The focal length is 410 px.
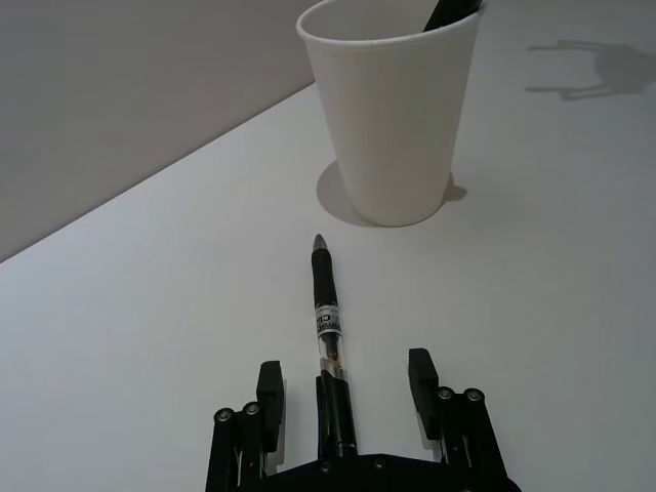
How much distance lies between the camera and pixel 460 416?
0.146 meters

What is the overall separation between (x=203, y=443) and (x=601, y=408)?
175mm

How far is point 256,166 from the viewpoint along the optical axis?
32.5cm

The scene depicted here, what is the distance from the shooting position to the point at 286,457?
0.571 feet

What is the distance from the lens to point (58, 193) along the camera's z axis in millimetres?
286

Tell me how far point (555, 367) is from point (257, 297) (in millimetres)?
157

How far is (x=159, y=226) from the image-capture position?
0.943 feet

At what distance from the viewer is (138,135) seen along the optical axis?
309 millimetres

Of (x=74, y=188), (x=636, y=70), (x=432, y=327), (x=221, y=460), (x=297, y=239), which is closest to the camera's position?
(x=221, y=460)

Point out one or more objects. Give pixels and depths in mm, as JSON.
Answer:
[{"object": "pen holder", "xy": [394, 123], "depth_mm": 197}]

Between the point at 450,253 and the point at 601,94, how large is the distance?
22.1cm

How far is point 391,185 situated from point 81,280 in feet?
0.673

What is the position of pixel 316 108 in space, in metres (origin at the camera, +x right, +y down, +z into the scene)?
(-0.012, -0.123, 0.377)

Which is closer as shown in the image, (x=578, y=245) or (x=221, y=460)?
(x=221, y=460)

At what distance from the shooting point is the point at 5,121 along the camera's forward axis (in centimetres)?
24.6

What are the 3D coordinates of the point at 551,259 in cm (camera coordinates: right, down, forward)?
(12.6, 1.1, 22.7)

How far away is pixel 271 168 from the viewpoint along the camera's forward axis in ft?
1.058

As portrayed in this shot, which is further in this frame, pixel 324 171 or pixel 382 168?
pixel 324 171
